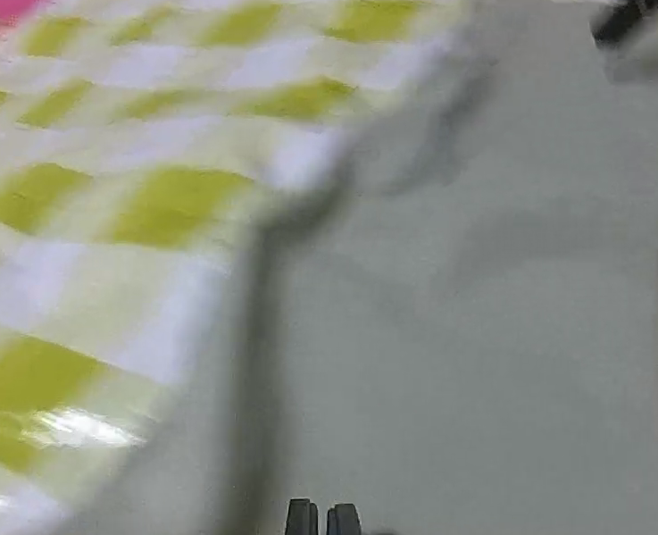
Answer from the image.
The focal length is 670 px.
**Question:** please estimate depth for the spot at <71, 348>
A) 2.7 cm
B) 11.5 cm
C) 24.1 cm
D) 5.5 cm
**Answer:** C

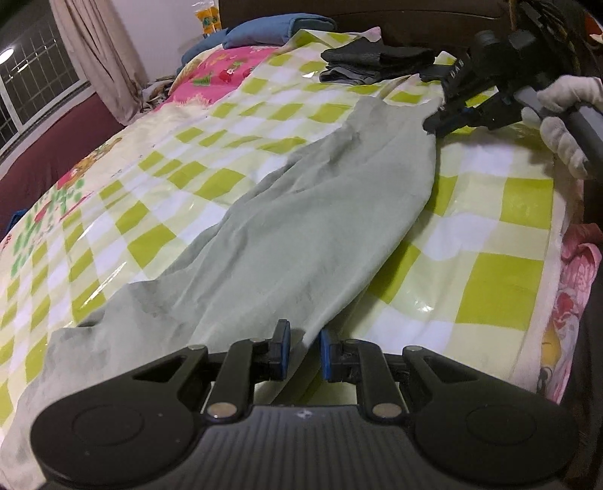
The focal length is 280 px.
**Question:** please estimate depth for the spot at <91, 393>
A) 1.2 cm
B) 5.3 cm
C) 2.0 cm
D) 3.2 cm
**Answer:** B

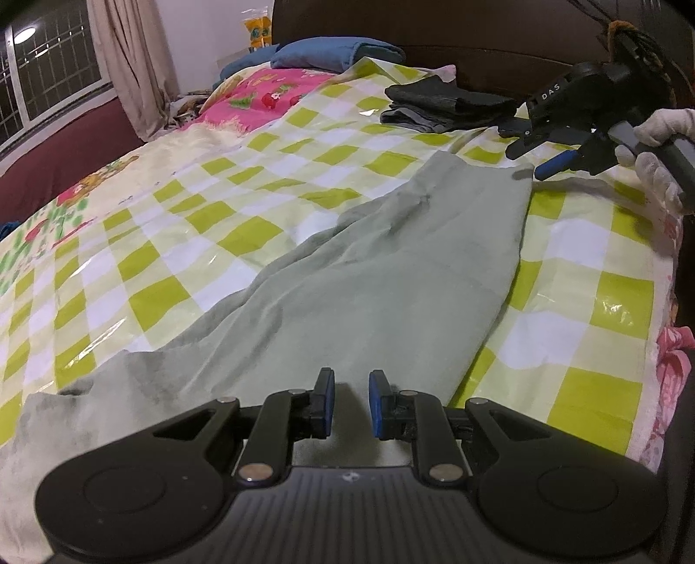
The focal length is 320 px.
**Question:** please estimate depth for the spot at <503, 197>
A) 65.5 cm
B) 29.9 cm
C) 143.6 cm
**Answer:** B

